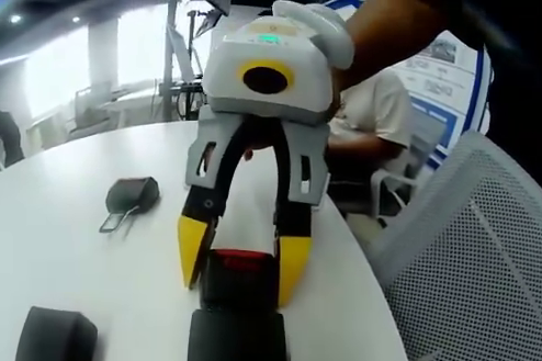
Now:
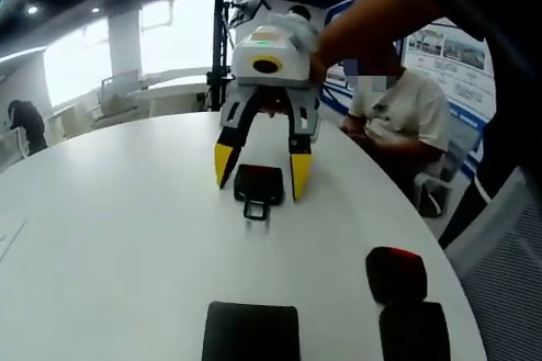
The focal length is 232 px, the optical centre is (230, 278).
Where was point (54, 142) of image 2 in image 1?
[31, 153]
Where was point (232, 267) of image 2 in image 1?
[81, 272]
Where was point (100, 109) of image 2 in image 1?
[74, 120]
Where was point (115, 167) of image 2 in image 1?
[45, 187]
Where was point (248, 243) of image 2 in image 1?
[102, 250]
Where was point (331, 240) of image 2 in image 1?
hidden
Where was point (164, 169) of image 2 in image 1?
[76, 187]
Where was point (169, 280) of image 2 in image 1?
[40, 284]
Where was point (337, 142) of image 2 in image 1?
hidden
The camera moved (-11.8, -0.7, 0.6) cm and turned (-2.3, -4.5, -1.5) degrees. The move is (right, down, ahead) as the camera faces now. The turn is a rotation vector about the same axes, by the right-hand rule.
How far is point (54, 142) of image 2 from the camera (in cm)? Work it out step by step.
Match in image 1: (31, 153)
Lens distortion: too large to triangulate
Depth by eye: about 246.9 cm
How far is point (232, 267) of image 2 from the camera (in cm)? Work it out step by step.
Match in image 1: (81, 272)
Lens distortion: too large to triangulate
Depth by eye: about 17.9 cm
